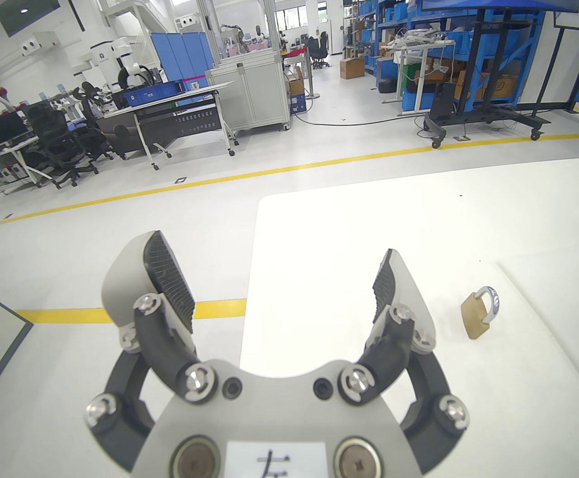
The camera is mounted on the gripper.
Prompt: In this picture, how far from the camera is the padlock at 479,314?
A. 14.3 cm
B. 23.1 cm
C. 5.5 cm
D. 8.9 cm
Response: B

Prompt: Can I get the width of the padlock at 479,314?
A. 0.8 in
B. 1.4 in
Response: B

